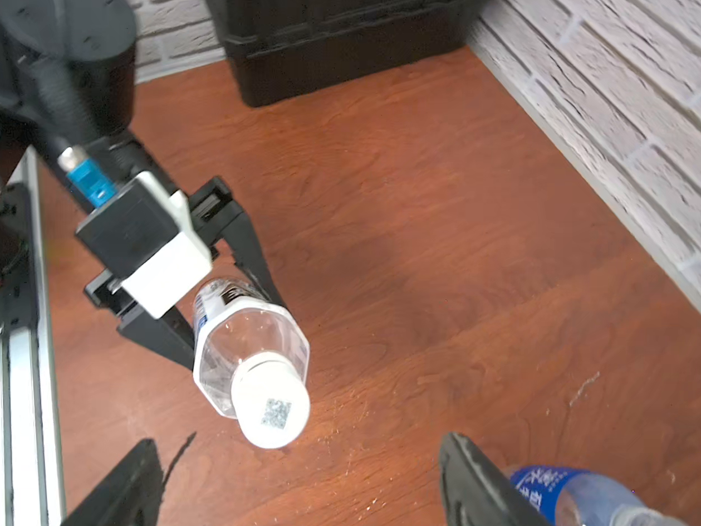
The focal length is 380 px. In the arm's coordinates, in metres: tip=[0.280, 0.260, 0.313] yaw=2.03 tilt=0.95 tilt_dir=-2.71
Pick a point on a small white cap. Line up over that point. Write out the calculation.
Small white cap: pixel (273, 410)
Going straight down, the gripper lands at: (293, 460)
Offset right in the picture ~ -0.012 m
Offset up in the picture ~ 0.016 m
Picture right, in the arm's axes = (cos(yaw), sin(yaw)) = (cos(2.03), sin(2.03)) = (-0.443, 0.896)
Picture up, in the arm's axes = (-sin(yaw), cos(yaw)) = (-0.896, -0.443)
Move = offset right * picture right + offset up * picture up = -0.012 * (-0.443, 0.896) + 0.016 * (-0.896, -0.443) = (-0.009, -0.018) m
Goal = tip + move = (0.280, 0.260) + (-0.009, -0.018) = (0.271, 0.242) m
Length of the move = sqrt((-0.009)**2 + (-0.018)**2) = 0.02012 m
Lined up to begin with (within 0.02 m)? 0.02012 >= 0.02, so no
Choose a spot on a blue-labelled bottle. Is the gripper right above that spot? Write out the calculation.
Blue-labelled bottle: pixel (599, 513)
Going straight down, the gripper lands at: (293, 460)
Offset right in the picture ~ 0.165 m
Offset up in the picture ~ -0.021 m
Picture right, in the arm's axes = (cos(yaw), sin(yaw)) = (cos(2.03), sin(2.03)) = (-0.443, 0.896)
Picture up, in the arm's axes = (-sin(yaw), cos(yaw)) = (-0.896, -0.443)
Move = offset right * picture right + offset up * picture up = 0.165 * (-0.443, 0.896) + (-0.021) * (-0.896, -0.443) = (-0.054, 0.157) m
Goal = tip + move = (0.280, 0.260) + (-0.054, 0.157) = (0.226, 0.417) m
Length of the move = sqrt((-0.054)**2 + 0.157**2) = 0.166 m
Lined up (within 0.02 m)? 0.166 >= 0.02, so no
